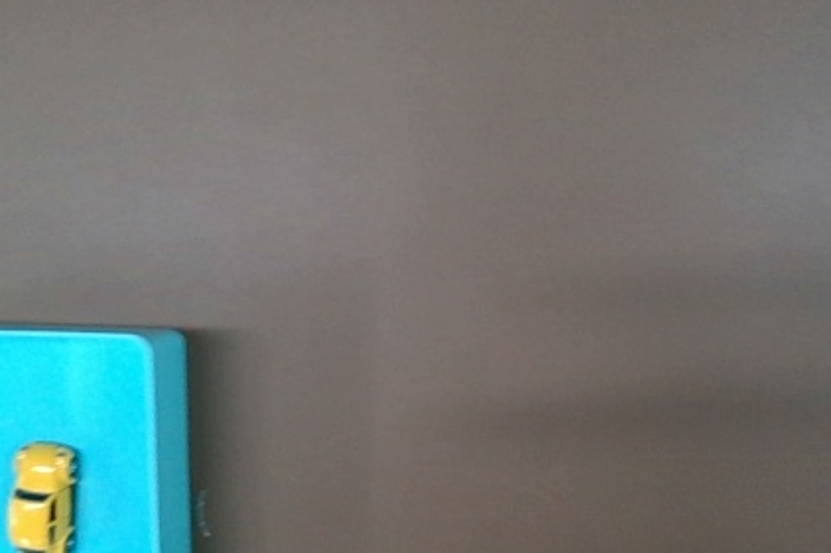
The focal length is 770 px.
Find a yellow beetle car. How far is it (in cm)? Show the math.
Position in the image: (38, 516)
Edges: (11, 502), (73, 504)
Apparent size = √((73 − 11)² + (504 − 502)²) = 62 px
True size ≈ 4.9 cm
Depth = focal length × true size / apparent size = 770 × 4.9 / 62 = 60.9 cm
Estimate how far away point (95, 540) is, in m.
0.671
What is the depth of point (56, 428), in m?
0.653
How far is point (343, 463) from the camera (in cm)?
63.9
